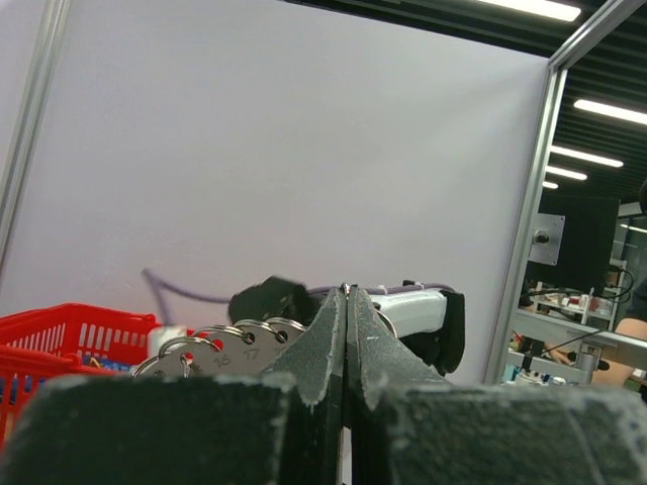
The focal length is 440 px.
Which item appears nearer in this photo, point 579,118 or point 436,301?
point 436,301

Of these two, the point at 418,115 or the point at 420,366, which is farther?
the point at 418,115

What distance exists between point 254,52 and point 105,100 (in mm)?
318

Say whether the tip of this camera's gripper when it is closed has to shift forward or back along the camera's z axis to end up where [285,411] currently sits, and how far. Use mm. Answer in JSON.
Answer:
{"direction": "back", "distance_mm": 112}

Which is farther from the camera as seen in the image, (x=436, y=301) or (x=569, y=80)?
(x=569, y=80)

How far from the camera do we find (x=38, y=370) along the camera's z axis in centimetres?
55.4

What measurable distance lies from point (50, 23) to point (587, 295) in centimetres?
125.3

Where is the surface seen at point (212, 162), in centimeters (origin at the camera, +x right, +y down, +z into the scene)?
(-22.2, -16.3, 90.0)

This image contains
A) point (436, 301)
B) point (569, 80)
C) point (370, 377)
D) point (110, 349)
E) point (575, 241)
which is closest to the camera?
point (370, 377)

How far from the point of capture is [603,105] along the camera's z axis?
10.417 ft

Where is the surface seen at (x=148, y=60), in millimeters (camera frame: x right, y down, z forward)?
(-355, -372, 910)

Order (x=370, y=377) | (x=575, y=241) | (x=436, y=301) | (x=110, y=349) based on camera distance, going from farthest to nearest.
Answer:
(x=575, y=241) > (x=110, y=349) > (x=436, y=301) > (x=370, y=377)

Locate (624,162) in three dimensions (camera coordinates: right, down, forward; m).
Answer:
(2.889, -0.774, 3.974)

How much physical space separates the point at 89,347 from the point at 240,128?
510 millimetres

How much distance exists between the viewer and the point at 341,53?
34.82 inches

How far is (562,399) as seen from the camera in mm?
32

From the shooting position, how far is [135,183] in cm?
91.0

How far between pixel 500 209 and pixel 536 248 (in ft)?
0.659

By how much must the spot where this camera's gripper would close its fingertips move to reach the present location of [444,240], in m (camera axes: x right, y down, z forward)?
(0.235, -0.022, 0.716)

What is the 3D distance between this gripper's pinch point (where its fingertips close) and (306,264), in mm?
737

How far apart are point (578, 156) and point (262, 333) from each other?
14.879 ft

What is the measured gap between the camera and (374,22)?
88.0 centimetres

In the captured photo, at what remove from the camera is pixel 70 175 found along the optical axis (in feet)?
3.015

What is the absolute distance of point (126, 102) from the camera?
913 millimetres

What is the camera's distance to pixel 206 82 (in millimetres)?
902

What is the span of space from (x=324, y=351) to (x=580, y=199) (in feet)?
3.326

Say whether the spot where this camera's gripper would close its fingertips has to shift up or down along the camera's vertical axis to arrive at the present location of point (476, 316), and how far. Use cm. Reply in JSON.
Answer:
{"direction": "down", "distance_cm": 13.1}
